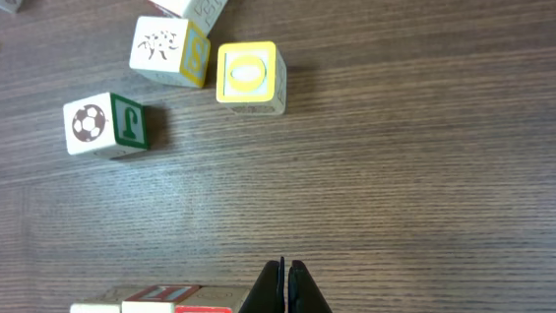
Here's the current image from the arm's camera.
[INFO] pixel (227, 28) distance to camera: 0.198 m
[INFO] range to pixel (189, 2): 0.170 m
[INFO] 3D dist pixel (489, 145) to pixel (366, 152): 0.062 m
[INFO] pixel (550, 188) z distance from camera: 0.153 m
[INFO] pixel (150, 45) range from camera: 0.173 m
